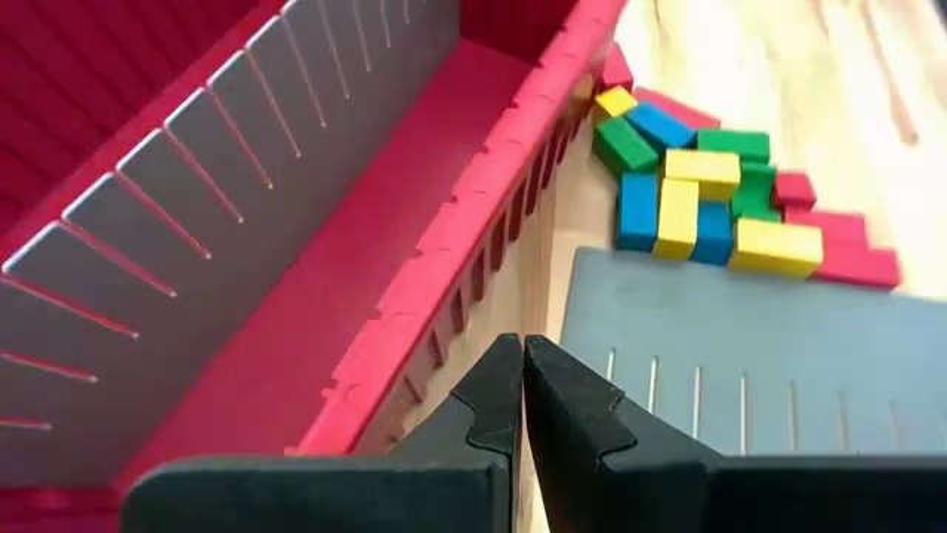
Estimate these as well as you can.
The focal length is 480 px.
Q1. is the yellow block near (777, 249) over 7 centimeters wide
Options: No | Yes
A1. No

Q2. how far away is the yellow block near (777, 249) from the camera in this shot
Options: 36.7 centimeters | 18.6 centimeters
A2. 36.7 centimeters

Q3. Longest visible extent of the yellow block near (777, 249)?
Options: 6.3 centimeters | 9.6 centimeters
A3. 6.3 centimeters

